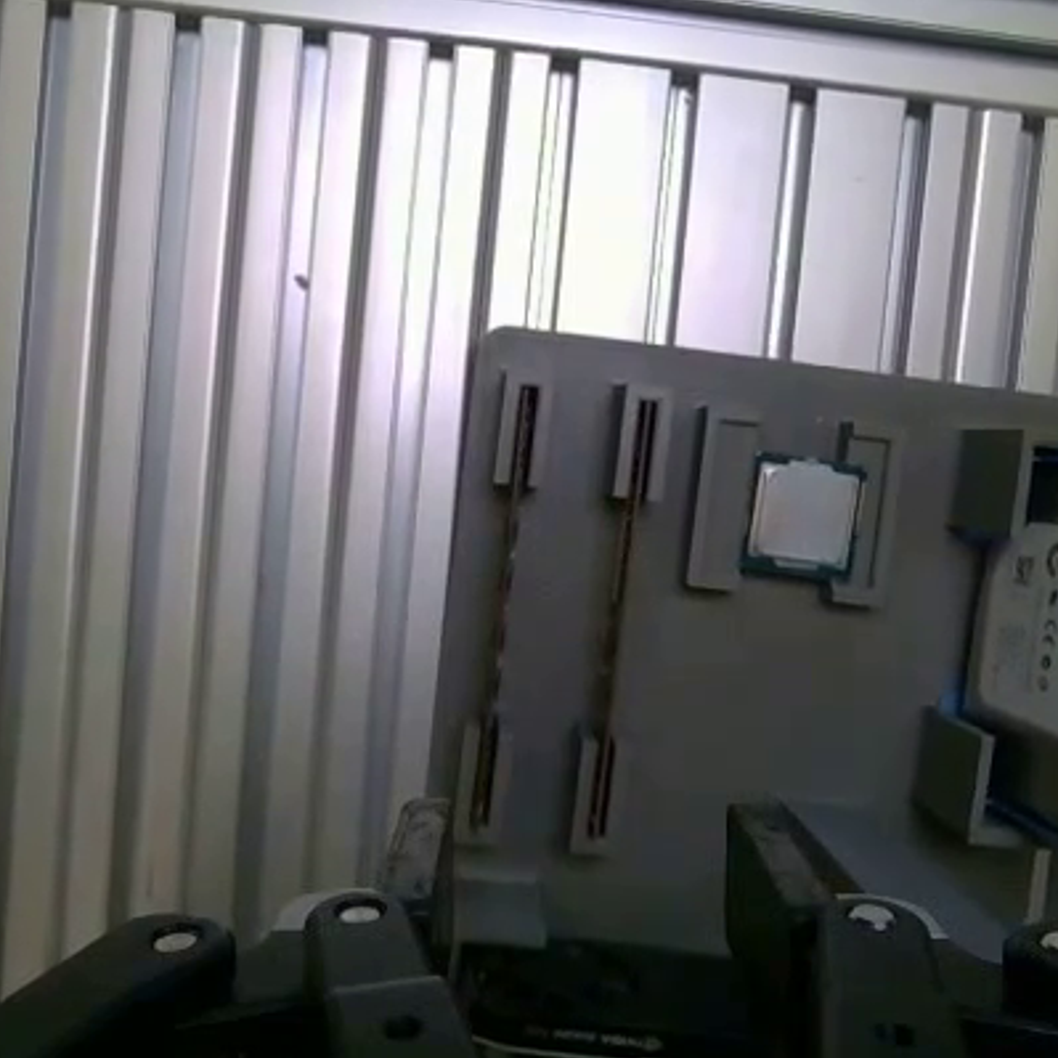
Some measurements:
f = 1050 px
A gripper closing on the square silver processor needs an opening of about 3 cm.
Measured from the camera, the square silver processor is 33 cm away.
